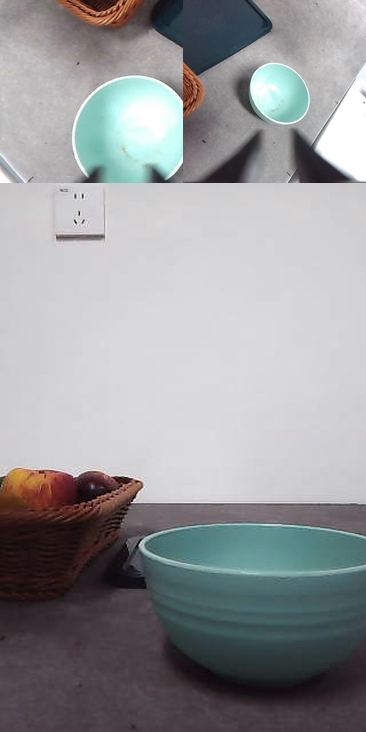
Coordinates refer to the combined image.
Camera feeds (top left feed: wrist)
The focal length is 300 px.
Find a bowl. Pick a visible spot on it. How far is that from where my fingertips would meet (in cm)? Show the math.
Where the fingertips would meet: pixel (126, 174), depth ≈ 12.3 cm
Bowl: pixel (131, 133), depth ≈ 35.1 cm
Ahead = object depth − fingertip depth = 35.1 − 12.3 = 22.8 cm
Right of the fingertips ≈ 0.9 cm
Down from the fingertips ≈ 0.8 cm
Total distance = √(ahead² + right² + down²) = √(22.8² + 0.9² + 0.8²) = 22.8 cm
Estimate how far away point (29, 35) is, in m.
0.44
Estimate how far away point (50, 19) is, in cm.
44.1
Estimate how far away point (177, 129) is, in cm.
32.4
